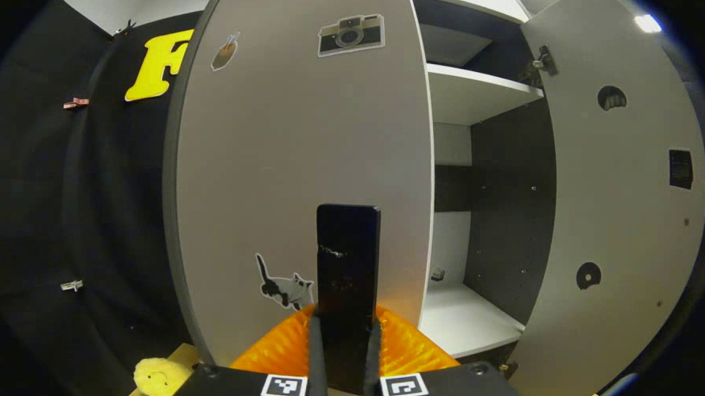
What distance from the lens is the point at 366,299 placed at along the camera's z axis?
10.6 centimetres

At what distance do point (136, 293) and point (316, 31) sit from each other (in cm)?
95.5

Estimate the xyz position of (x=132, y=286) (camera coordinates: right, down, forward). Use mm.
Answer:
(-730, 343, 556)

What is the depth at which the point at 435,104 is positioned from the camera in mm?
426

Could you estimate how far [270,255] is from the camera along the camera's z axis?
20.7 centimetres

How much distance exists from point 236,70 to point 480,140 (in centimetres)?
51.9

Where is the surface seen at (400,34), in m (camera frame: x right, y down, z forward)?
(0.039, -0.141, 0.153)

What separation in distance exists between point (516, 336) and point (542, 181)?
29.7cm

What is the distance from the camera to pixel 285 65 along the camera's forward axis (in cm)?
18.8

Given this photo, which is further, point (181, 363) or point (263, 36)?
point (181, 363)

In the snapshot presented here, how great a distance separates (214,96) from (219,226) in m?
0.15

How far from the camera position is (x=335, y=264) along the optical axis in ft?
0.37

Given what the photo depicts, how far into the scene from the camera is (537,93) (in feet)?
0.95

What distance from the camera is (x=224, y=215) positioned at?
219 mm

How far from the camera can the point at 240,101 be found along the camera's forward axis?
0.20 m

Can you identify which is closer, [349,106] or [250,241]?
[349,106]

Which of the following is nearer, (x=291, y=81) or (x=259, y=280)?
(x=291, y=81)

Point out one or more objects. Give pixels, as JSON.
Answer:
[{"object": "yellow plush toy", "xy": [159, 378]}]
